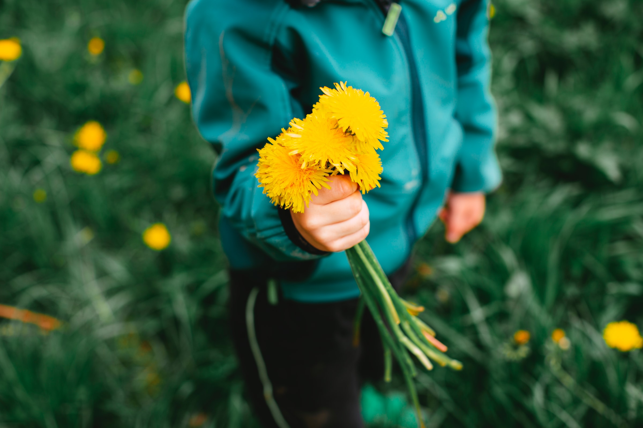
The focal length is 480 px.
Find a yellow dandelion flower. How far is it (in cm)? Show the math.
Position in the image: (288, 177)
Opposite edges: (258, 151), (316, 194)
Span in the image = sqrt((316 - 258)^2 + (194 - 151)^2) = 72 px
Actual span ≈ 4.9 cm
Distance = focal length * actual span / span in the image = 480 * 4.9 / 72 = 32.7 cm
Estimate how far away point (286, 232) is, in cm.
42.1
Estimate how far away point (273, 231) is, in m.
0.432
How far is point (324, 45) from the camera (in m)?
0.475
